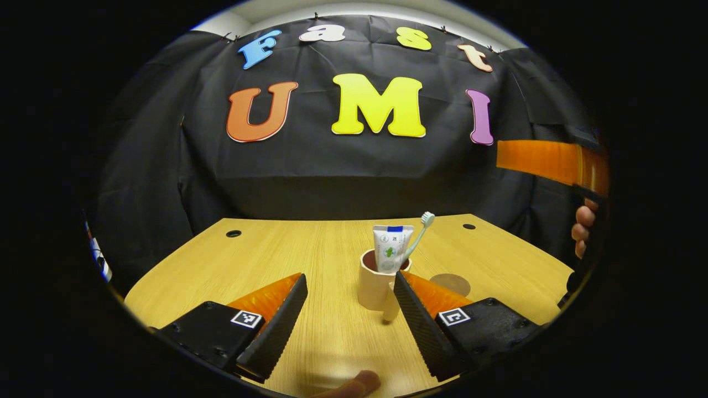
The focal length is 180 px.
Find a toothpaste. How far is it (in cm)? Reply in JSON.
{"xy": [391, 236], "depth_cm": 18.0}
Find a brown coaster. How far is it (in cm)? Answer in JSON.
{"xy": [451, 281], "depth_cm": 27.4}
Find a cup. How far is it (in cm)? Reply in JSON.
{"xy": [374, 289], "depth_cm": 21.0}
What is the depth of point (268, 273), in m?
0.30
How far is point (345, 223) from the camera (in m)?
0.59
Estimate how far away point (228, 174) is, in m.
0.52
